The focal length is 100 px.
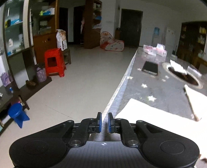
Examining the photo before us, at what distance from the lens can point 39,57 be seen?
144.2 cm

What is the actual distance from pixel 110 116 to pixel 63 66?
183.2 cm

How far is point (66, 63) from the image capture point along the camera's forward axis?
7.389ft

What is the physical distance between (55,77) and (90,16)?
9.067 ft

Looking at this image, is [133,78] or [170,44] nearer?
[133,78]

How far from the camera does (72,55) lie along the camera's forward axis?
2.909 metres

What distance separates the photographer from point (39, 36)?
1.329 m

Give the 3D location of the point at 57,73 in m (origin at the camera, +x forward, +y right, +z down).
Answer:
(1.805, -0.933, -0.226)

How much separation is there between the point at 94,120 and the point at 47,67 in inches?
69.77

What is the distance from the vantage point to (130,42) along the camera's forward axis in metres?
4.430

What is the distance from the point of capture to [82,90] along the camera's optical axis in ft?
4.650

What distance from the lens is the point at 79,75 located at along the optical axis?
1.821 metres

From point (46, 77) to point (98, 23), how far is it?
3330 mm

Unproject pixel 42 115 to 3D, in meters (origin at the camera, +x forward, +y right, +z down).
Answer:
(0.976, -0.747, 0.368)

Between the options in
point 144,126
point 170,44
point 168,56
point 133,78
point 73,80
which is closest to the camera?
point 144,126

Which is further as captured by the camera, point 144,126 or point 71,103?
point 71,103

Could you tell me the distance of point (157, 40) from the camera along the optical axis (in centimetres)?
385.9
